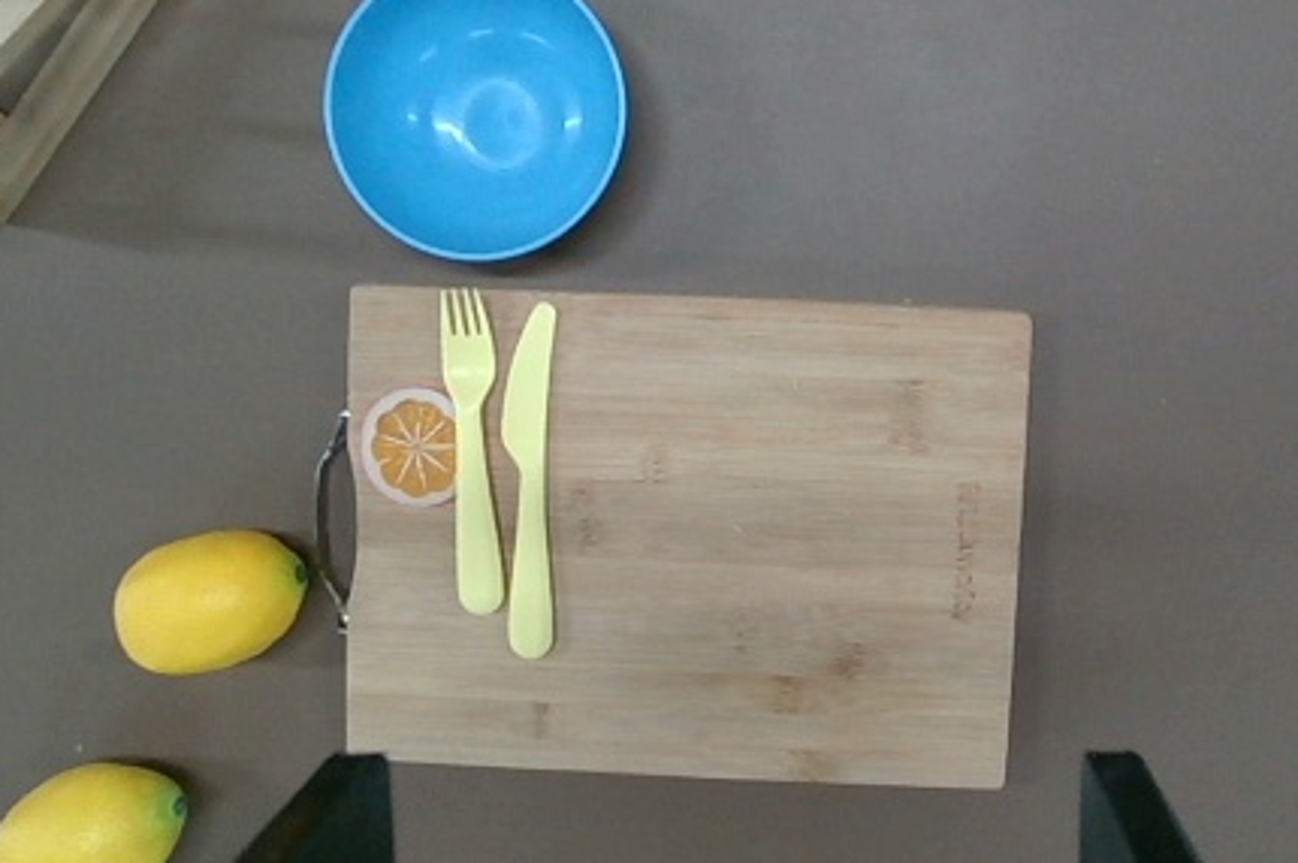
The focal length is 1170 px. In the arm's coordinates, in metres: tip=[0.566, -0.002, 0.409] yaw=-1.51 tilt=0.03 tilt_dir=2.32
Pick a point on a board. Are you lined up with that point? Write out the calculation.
Board: pixel (683, 535)
Going straight down, the gripper lands at: (811, 376)
Offset right in the image: about -0.064 m
Offset up in the image: about -0.076 m
Image right, in the arm's axes = (cos(yaw), sin(yaw)) = (cos(-1.51), sin(-1.51)) = (0.061, -0.998)
Image up, in the arm's axes = (-sin(yaw), cos(yaw)) = (0.998, 0.061)
Move = offset right * image right + offset up * image up = -0.064 * (0.061, -0.998) + (-0.076) * (0.998, 0.061) = (-0.080, 0.059) m
Goal = tip + move = (0.566, -0.002) + (-0.080, 0.059) = (0.486, 0.057) m
Length of the move = sqrt((-0.080)^2 + 0.059^2) = 0.099 m
Lined up (within 0.02 m)? 0.099 >= 0.02, so no
